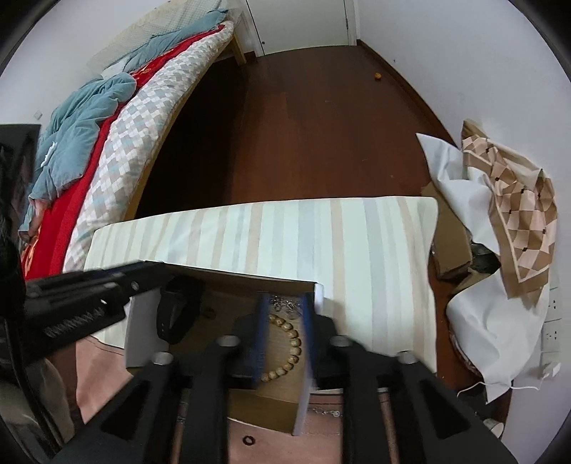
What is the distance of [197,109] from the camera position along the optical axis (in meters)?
1.22

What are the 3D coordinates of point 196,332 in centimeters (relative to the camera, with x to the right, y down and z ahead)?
(-10.0, 10.4, 22.4)

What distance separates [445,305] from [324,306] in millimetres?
585

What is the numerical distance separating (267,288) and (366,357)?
138mm

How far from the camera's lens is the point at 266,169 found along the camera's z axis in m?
0.88

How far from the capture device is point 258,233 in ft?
0.84

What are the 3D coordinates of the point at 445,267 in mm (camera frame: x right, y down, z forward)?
(445, 69, 486)

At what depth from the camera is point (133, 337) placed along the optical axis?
17.0 cm

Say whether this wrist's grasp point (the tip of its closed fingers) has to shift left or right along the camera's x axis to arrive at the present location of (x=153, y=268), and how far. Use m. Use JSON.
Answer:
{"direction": "left", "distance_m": 0.097}

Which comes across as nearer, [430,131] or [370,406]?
[370,406]

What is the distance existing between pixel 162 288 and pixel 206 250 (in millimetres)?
79

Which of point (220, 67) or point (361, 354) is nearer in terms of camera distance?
point (361, 354)

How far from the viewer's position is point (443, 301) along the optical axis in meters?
0.54

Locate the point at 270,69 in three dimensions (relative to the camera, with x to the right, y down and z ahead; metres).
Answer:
(-0.101, -1.312, 1.286)

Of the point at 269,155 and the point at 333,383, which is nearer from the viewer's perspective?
the point at 333,383

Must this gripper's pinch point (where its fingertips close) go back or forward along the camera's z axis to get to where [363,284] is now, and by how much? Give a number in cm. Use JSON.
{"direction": "forward", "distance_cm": 8.2}

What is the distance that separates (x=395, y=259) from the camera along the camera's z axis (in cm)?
21.4

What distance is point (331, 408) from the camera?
16.9 centimetres

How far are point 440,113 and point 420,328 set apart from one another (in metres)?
1.04

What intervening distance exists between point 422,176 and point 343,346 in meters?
0.90

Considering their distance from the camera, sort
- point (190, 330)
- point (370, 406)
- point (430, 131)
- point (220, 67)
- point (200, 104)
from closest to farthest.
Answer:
point (370, 406), point (190, 330), point (430, 131), point (200, 104), point (220, 67)

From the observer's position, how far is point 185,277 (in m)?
0.21

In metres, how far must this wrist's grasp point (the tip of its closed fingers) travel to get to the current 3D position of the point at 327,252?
0.12

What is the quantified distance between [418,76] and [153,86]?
1.23 metres

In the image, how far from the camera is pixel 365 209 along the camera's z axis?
242mm

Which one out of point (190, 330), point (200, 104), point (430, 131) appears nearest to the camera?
point (190, 330)

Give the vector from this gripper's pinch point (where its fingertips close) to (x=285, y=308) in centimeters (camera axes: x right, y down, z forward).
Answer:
(0.0, 3.0, 8.6)
